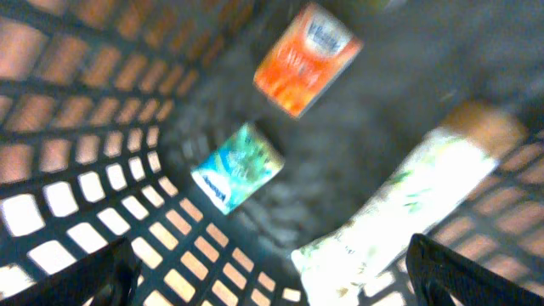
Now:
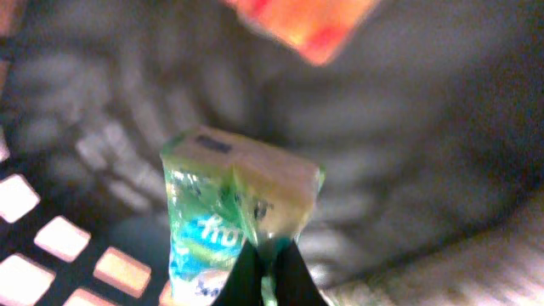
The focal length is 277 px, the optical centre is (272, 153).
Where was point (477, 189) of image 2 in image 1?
[373, 184]
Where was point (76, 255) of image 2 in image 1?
[173, 194]
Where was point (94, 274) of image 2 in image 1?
[179, 205]
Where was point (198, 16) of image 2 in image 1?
[252, 93]
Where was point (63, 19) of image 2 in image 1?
[199, 89]
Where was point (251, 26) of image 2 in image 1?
[273, 100]
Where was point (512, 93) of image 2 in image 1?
[381, 138]
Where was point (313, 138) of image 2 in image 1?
[295, 150]
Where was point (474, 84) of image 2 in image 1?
[365, 132]
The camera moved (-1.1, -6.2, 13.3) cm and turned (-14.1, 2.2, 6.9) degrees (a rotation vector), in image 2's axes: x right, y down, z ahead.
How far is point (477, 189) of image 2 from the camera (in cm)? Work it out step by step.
Same point in image 1: (373, 184)
Lens distortion: small
Corrected for the turn = (373, 184) rotated by (14.1, -2.2, -6.9) degrees = (361, 104)
Parallax in x = 361 − 477 = -116 px
Pixels from centre = 361 − 272 = 89 px
Depth = (focal length × move right − pixels from centre × move ahead) ÷ parallax = (277 × (-1.1) − 89 × 13.3) ÷ (-116) = (-304.7 − 1183.7) ÷ (-116) = -1488.4 ÷ (-116) = 12.8 cm
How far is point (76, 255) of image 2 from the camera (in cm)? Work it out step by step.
Same point in image 1: (173, 194)
Lens distortion: small
Corrected for the turn = (173, 194) rotated by (14.1, -2.2, -6.9) degrees = (164, 138)
Parallax in y = 138 − 255 = -117 px
Pixels from centre = 138 − 153 = -15 px
Depth = (focal length × move down − pixels from centre × move ahead) ÷ parallax = (277 × (-6.2) − (-15) × 13.3) ÷ (-117) = (-1717.4 − (-199.5)) ÷ (-117) = -1517.9 ÷ (-117) = 13.0 cm
